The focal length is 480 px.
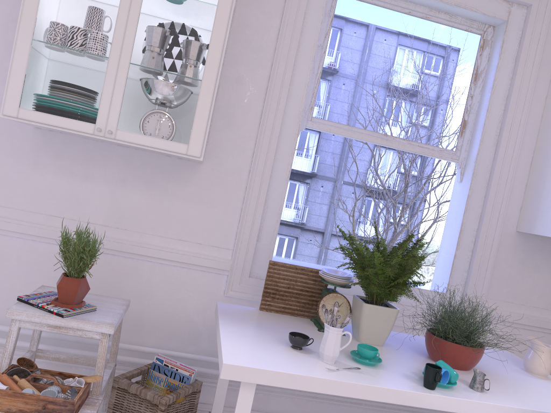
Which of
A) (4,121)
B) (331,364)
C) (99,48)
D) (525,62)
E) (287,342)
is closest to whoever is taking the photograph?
(331,364)

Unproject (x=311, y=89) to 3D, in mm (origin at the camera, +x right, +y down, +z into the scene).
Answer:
(196, -643, 2620)

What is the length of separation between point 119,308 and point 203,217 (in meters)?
0.62

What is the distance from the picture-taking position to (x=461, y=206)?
2731mm

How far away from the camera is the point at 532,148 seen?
2693 mm

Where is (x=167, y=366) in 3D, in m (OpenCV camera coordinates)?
(-0.49, 0.73, 2.16)

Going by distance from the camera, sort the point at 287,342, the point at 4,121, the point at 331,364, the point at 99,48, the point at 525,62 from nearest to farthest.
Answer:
the point at 331,364 < the point at 287,342 < the point at 99,48 < the point at 4,121 < the point at 525,62

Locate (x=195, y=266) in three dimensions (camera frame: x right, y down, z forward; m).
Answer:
(-0.41, 0.31, 2.44)

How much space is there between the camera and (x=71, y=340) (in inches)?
91.5

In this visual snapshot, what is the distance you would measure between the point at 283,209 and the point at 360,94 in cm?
331

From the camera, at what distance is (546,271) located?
2.76 m

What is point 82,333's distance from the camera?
185 centimetres

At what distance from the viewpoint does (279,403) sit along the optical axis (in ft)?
8.38

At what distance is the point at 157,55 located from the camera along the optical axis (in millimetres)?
1983

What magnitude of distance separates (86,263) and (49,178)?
0.67 metres

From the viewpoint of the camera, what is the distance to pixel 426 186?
616cm

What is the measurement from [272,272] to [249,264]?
12.5 inches

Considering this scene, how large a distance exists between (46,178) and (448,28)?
2.32 meters

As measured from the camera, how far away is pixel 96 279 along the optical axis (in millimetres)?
2389

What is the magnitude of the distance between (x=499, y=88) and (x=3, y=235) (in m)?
2.72

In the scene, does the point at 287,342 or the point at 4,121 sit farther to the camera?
the point at 4,121

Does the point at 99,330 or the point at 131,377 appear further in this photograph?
the point at 131,377

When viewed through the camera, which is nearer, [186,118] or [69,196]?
[186,118]
